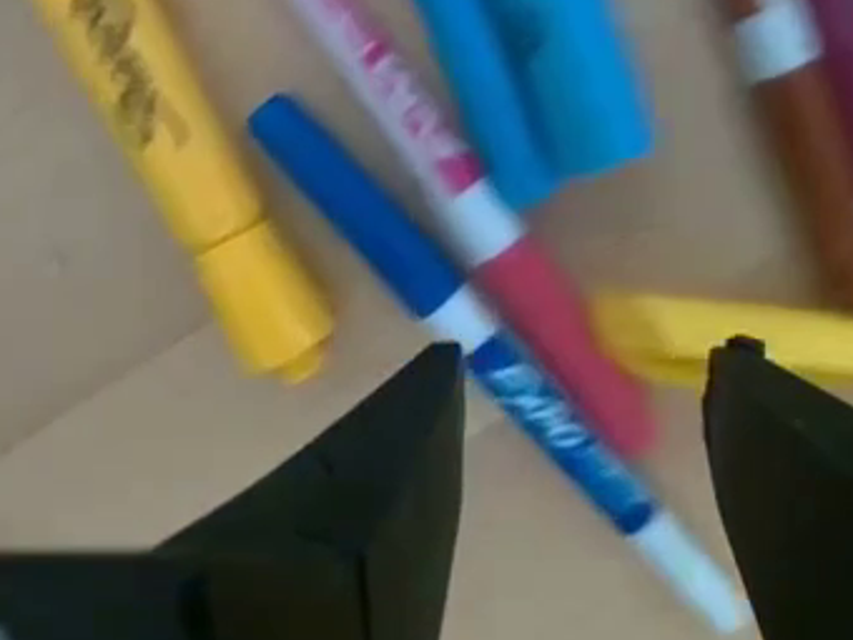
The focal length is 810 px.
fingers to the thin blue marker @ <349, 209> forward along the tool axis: 48 millimeters
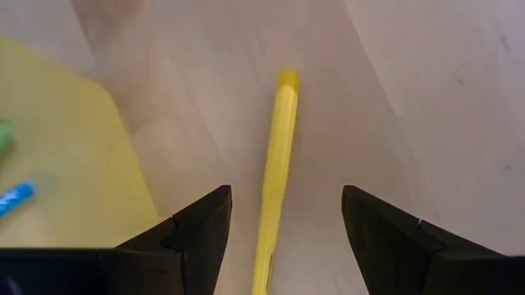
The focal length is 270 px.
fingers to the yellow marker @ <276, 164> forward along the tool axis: 27 millimeters
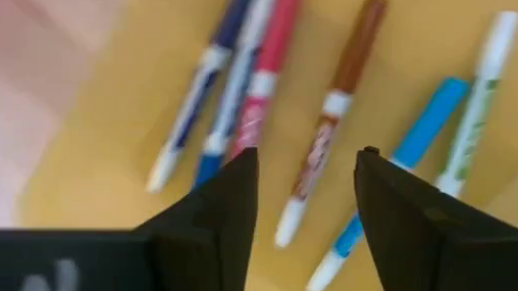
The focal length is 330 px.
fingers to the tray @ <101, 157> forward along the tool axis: 86 millimeters
